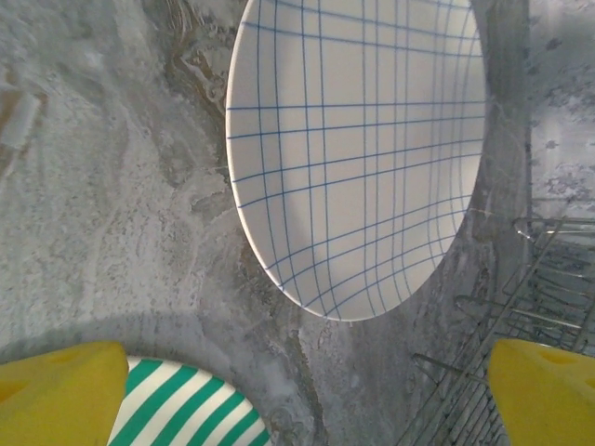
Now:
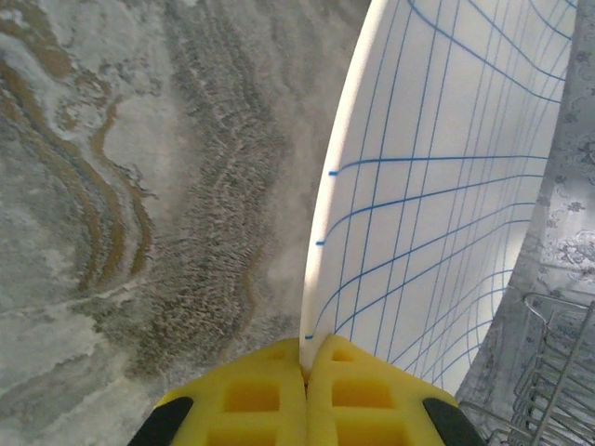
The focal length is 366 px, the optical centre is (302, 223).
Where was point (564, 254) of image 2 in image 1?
[550, 186]
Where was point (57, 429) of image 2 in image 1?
[214, 224]
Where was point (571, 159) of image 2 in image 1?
[541, 105]
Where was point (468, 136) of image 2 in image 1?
[415, 90]
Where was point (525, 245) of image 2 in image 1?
[504, 177]
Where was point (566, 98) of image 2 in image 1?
[528, 55]
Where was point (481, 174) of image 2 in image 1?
[433, 116]
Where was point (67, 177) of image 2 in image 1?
[213, 117]
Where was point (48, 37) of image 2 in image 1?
[206, 66]
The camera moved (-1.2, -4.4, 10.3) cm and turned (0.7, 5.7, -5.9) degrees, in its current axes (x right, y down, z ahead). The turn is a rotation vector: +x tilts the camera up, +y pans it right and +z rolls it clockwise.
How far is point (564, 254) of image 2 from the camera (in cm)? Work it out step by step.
Match in image 1: (550, 186)
Lens distortion: small
Without the rotation = (550, 186) rotated by (-0.7, -5.7, 5.9) degrees = (502, 215)
Shift in x = 502 - 564 = -62 px
Pixels from centre = 502 - 302 = 200 px
Depth = (focal length * move right - pixels from centre * move ahead) / shift = (366 * (-1.2) - 200 * 10.3) / (-62) = (-439.2 - 2060) / (-62) = -2499.2 / (-62) = 40.3 cm
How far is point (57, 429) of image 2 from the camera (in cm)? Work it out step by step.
Match in image 1: (214, 224)
Lens distortion: small
Without the rotation = (214, 224) rotated by (-0.7, -5.7, 5.9) degrees = (175, 217)
Shift in y = 217 - 429 = -212 px
Pixels from centre = 217 - 223 = -6 px
Depth = (focal length * move down - pixels from centre * move ahead) / shift = (366 * (-4.4) - (-6) * 10.3) / (-212) = (-1610.4 - (-61.8)) / (-212) = -1548.6 / (-212) = 7.3 cm
